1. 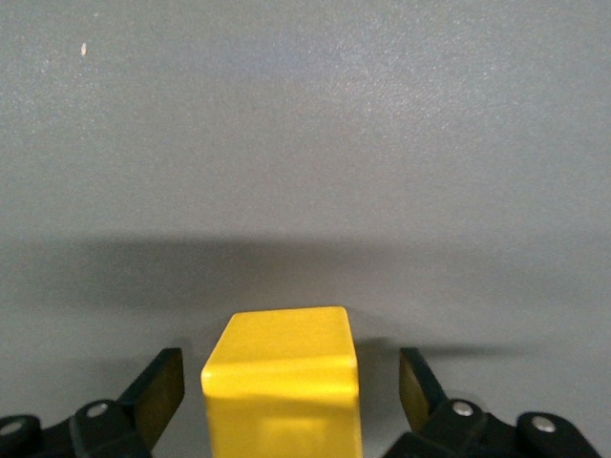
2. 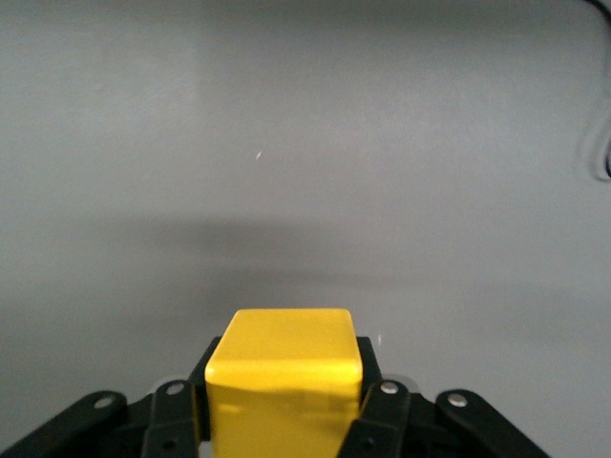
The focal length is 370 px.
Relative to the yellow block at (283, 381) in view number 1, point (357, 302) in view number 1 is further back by five centimetres.
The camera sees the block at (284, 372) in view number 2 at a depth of eleven centimetres.
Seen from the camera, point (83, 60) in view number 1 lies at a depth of fourteen centimetres.
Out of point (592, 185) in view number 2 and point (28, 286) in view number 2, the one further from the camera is point (28, 286) in view number 2.
